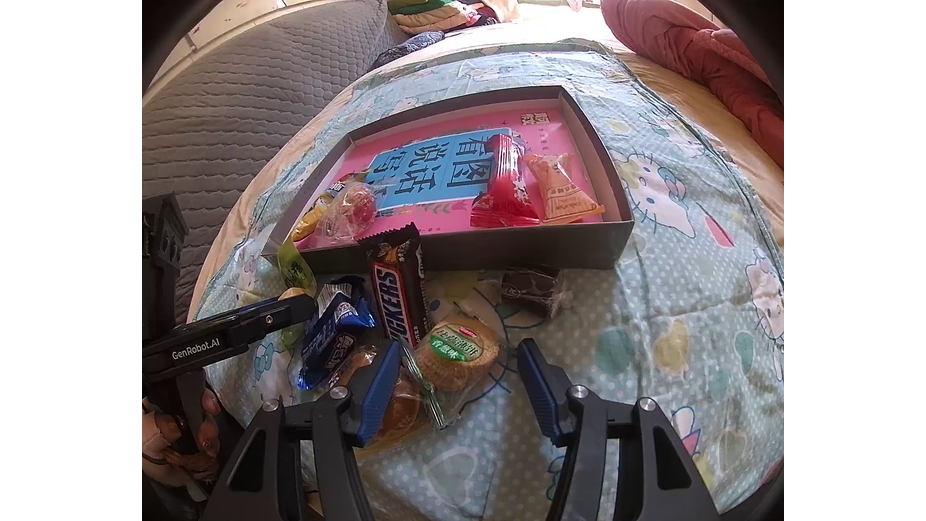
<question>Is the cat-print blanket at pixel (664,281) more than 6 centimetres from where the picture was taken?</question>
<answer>yes</answer>
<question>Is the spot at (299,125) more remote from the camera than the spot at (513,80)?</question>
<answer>yes</answer>
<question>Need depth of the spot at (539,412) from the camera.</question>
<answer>approx. 7.4 centimetres</answer>
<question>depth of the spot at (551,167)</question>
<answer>approx. 13.4 centimetres</answer>
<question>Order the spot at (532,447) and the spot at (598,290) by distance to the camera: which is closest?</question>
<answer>the spot at (532,447)</answer>
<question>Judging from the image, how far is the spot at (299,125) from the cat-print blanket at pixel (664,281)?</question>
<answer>approx. 95.7 centimetres</answer>
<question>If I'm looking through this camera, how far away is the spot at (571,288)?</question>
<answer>approx. 12.7 centimetres</answer>
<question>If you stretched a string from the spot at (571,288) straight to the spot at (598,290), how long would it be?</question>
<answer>approx. 1.5 centimetres</answer>
